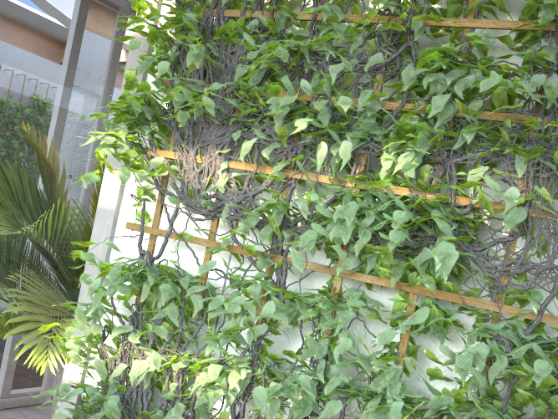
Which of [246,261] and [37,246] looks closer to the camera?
[246,261]

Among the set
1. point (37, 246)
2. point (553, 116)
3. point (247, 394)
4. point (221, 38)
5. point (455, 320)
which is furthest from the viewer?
point (37, 246)

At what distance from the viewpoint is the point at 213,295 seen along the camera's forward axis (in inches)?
80.0

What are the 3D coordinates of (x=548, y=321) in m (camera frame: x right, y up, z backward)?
(0.59, -0.25, -1.62)

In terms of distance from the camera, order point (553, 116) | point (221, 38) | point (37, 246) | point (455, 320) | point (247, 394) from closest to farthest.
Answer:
point (553, 116) → point (455, 320) → point (247, 394) → point (221, 38) → point (37, 246)

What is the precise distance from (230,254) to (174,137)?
0.38 metres

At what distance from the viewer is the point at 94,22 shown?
2571mm

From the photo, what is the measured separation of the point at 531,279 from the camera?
1.64m

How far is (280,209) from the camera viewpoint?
189 cm

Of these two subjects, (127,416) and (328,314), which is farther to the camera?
(127,416)

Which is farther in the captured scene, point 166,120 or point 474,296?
point 166,120

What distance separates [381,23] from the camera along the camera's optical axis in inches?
73.9

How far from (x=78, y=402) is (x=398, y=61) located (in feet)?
4.78

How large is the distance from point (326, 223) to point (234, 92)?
50cm

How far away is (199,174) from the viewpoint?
209cm

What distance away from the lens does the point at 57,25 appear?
8.71 feet

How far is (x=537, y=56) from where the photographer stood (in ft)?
5.52

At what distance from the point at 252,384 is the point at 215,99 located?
793 mm

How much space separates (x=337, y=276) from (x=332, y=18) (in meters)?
0.64

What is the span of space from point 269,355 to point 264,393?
25cm

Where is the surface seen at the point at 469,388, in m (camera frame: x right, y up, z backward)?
(0.42, -0.40, -1.63)

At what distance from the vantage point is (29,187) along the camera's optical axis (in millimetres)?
2623

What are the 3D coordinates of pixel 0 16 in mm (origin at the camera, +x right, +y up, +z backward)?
(-1043, 721, -2798)
